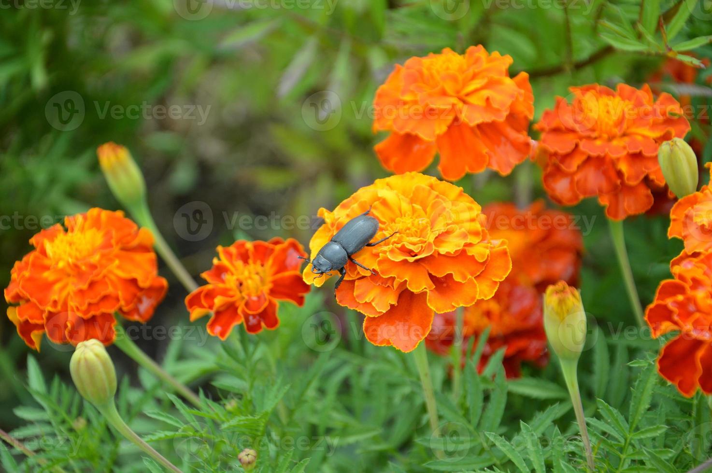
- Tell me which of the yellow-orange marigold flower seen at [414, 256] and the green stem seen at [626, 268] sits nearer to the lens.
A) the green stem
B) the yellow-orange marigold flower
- B)
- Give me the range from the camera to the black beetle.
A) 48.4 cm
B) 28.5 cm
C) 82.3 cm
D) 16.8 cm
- B)
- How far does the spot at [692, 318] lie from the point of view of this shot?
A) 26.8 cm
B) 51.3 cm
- A)
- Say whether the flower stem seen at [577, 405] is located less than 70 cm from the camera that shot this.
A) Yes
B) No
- A)
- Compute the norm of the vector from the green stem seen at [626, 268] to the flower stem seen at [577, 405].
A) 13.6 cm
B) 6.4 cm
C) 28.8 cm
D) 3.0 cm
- B)
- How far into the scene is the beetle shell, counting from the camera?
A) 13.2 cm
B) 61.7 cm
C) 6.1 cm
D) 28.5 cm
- D)
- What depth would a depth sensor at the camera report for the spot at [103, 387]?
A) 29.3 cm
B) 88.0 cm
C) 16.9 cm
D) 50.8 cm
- A)
